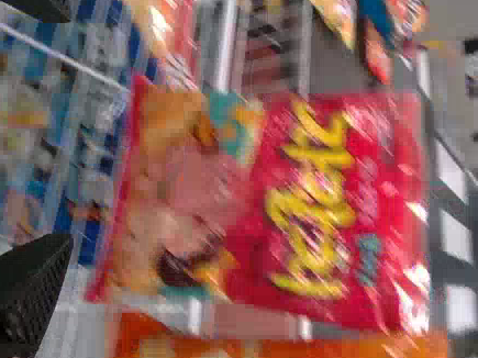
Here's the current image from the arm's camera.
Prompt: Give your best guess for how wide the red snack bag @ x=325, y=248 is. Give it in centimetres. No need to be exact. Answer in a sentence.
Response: The real-world width of the red snack bag @ x=325, y=248 is close to 12 cm.

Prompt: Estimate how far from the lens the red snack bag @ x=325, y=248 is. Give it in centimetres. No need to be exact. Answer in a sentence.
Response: The camera depth at the red snack bag @ x=325, y=248 is 27 cm.

